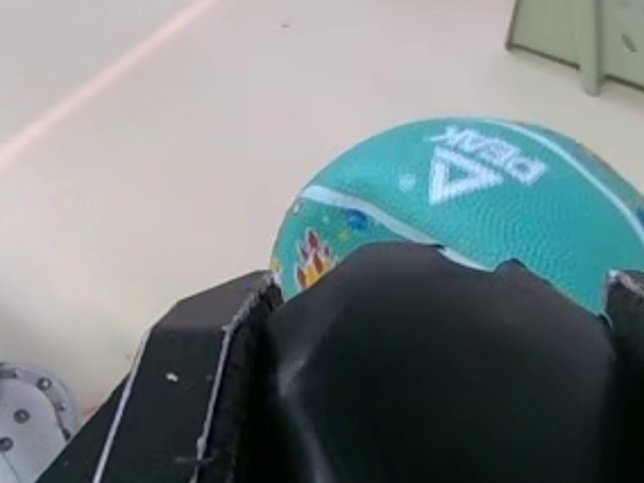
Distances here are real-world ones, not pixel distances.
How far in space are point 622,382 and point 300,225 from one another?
281mm

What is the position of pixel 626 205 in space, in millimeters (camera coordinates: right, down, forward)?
(110, -13, 314)

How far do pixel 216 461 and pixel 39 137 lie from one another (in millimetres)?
587

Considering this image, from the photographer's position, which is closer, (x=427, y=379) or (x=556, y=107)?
(x=427, y=379)

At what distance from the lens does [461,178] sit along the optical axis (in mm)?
314

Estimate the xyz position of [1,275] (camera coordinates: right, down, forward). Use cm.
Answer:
(-18.3, 2.0, 51.5)

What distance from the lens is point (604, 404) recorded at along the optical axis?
0.074 meters

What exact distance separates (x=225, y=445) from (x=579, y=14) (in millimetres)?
577

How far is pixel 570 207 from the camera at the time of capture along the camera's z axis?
0.305 m

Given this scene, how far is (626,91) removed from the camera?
0.607m

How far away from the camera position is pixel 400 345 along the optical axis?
0.075m

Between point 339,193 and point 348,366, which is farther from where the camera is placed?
point 339,193

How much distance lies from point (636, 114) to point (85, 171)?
0.367 meters

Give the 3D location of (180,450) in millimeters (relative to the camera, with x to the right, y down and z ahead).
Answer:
(-10, 15, 63)

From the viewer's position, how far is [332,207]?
1.111 ft

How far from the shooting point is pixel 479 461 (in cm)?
6.9

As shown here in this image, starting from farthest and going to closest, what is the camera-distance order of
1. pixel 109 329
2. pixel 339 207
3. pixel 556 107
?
pixel 556 107, pixel 109 329, pixel 339 207

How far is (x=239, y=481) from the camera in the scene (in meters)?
0.070

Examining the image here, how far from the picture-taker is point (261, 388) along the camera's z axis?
76 millimetres

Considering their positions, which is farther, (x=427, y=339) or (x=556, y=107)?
(x=556, y=107)

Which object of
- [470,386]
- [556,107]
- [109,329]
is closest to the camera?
[470,386]
